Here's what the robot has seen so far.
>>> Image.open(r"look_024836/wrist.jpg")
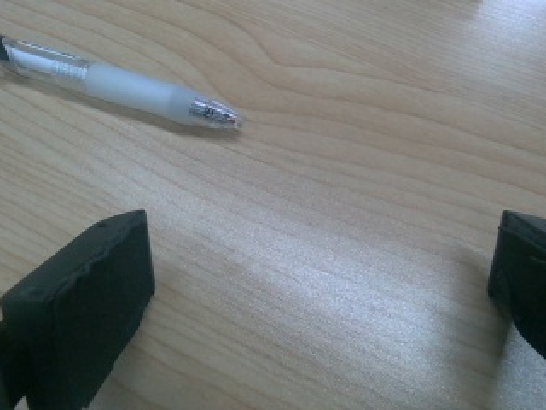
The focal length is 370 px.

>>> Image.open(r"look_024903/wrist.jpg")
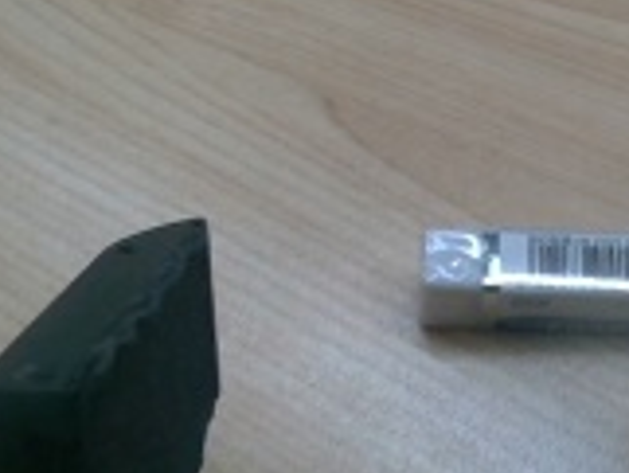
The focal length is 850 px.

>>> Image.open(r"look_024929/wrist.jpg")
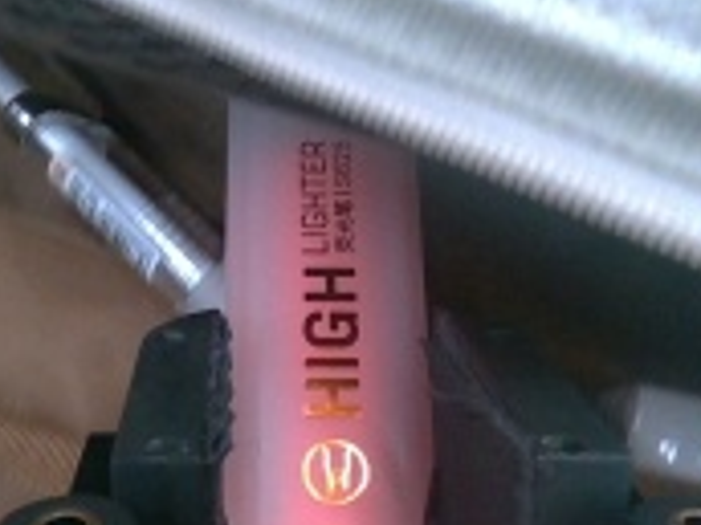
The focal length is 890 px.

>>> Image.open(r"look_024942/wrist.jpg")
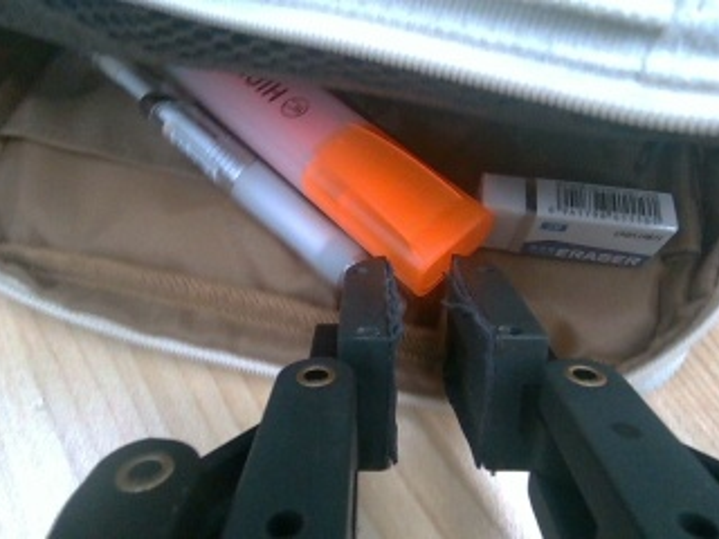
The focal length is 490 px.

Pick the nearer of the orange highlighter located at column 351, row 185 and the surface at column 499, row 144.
It looks like the orange highlighter located at column 351, row 185 is nearer.
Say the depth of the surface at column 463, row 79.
7.1 cm.
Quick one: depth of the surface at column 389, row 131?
It's about 14.1 cm away.
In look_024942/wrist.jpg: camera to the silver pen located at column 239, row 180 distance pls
Around 10.6 cm.
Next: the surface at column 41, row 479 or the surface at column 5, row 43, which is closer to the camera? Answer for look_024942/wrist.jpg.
The surface at column 41, row 479.
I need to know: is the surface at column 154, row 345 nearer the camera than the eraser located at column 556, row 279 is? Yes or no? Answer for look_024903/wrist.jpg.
Yes
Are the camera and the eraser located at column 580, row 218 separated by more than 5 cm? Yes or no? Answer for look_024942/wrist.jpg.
Yes
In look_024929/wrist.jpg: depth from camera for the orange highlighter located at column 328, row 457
Depth: 8.5 cm.
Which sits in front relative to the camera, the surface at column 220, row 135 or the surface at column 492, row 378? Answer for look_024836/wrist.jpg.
That would be the surface at column 492, row 378.
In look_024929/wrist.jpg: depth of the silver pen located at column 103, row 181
Depth: 12.9 cm.
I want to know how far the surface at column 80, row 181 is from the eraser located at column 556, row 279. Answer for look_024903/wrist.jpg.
~9.2 cm
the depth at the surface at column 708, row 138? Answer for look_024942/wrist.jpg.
The camera is 6.6 cm from the surface at column 708, row 138.
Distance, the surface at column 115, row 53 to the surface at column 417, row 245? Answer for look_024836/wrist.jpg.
Roughly 12.9 cm in a straight line.
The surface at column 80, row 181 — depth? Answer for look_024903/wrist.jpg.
I'd say 16.8 cm.
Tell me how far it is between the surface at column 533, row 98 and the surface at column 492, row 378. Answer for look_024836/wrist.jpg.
Close to 9.6 cm.
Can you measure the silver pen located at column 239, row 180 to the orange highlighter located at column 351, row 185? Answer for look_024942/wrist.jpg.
I'd say 2.7 cm.
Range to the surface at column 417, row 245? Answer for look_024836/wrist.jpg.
Close to 10.5 cm.
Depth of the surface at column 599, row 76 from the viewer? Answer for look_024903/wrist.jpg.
Depth: 16.4 cm.
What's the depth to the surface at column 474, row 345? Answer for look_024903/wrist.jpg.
About 14.2 cm from the camera.
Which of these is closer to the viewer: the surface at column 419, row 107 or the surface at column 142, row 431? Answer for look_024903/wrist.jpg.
Pretty sure it's the surface at column 142, row 431.
